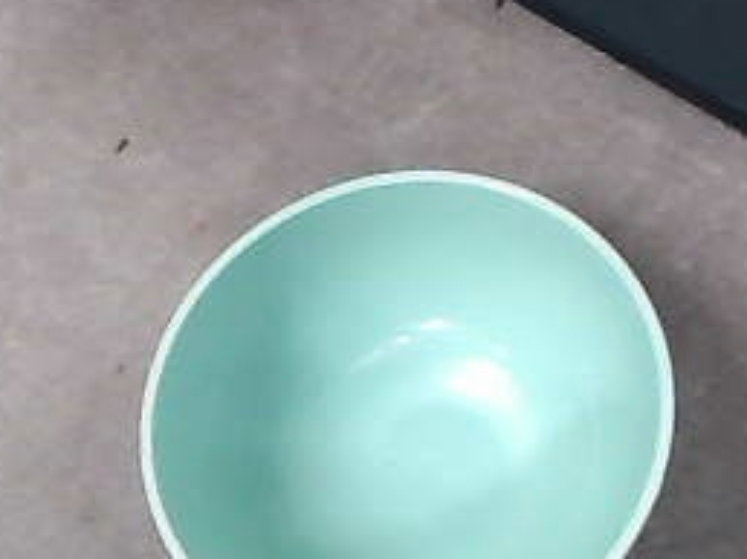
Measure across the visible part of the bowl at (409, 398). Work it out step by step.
Actual span ≈ 12.5 cm
Opposite edges: (143, 422), (673, 422)
Apparent span = 673 - 143 = 530 px
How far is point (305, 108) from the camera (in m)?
0.40
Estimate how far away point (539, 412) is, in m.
0.34
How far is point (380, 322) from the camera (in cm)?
35.2
